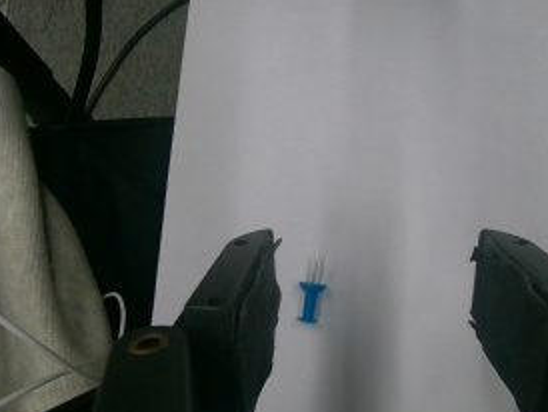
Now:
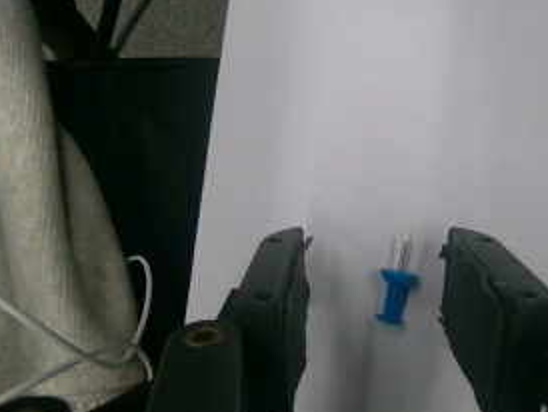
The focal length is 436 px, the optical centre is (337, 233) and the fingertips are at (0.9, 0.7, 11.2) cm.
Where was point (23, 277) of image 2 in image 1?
[13, 312]
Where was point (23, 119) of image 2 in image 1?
[13, 181]
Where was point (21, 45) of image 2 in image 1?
[9, 120]
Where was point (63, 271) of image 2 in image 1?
[48, 306]
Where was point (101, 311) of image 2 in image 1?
[81, 340]
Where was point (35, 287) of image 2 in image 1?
[24, 320]
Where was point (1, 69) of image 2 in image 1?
out of view
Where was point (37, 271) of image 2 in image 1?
[26, 307]
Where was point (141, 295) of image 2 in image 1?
[116, 325]
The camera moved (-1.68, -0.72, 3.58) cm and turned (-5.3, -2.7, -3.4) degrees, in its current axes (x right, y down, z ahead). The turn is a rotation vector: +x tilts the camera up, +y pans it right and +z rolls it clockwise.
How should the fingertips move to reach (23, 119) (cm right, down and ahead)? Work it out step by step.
Same point in image 1: (13, 181)
Lens distortion: small
With the camera's turn undone = (13, 181) rotated by (5.3, 2.7, 3.4) degrees = (43, 124)
Shift in x = 43 - 23 = 20 px
Pixels from centre = 43 - 337 = -294 px
Depth = (focal length * move right - pixels from centre * move ahead) / shift = (436 * (-1.68) - (-294) * 3.58) / 20 = (-732.48 - (-1052.52)) / 20 = 320.04 / 20 = 16.0 cm
Right of the camera ~ -11.7 cm
Down from the camera ~ -4.2 cm
Offset = (right, down, depth) - fingertips = (-11.7, -4.2, 16.0) - (0.9, 0.7, 11.2) = (-12.6, -4.9, 4.8) cm
Between the fingers? no
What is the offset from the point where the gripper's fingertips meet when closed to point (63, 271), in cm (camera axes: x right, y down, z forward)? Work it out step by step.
Same point in image 1: (48, 306)
Lens distortion: small
With the camera's turn undone = (48, 306) rotated by (5.3, 2.7, 3.4) degrees = (77, 248)
Shift in y = 248 - 271 = -23 px
Pixels from centre = 248 - 233 = 15 px
Depth = (focal length * move down - pixels from centre * move ahead) / shift = (436 * (-0.72) - 15 * 3.58) / (-23) = (-313.92 - 53.7) / (-23) = -367.62 / (-23) = 16.0 cm
Right of the camera = (x - centre x) * depth / focal length = (63 - 337) * 16.0 / 436 = -10.1 cm
Down from the camera = (y - centre y) * depth / focal length = (271 - 233) * 16.0 / 436 = 1.4 cm
Offset = (right, down, depth) - fingertips = (-10.1, 1.4, 16.0) - (0.9, 0.7, 11.2) = (-11.0, 0.7, 4.8) cm
Between the fingers? no
